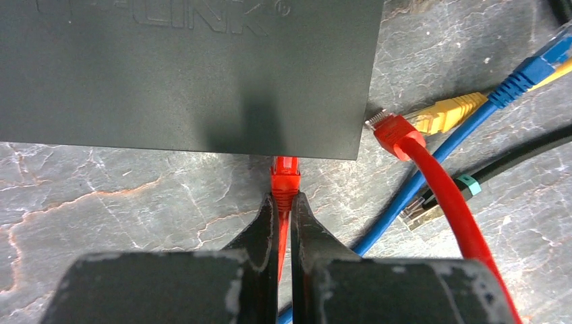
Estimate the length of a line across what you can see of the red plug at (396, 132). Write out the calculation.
True size ≈ 1.5 cm
Edges: (383, 147), (407, 121)
Size in the image = sqrt((407 - 383)^2 + (147 - 121)^2) = 35 px
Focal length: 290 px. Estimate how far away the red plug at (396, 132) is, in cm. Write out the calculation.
Distance = focal length * true size / size in the image = 290 * 1.5 / 35 = 12.4 cm
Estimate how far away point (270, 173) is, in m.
0.14
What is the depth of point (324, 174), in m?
0.15
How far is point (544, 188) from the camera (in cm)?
16.8
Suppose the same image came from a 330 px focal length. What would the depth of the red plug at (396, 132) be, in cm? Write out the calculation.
Distance = focal length * true size / size in the image = 330 * 1.5 / 35 = 14.1 cm
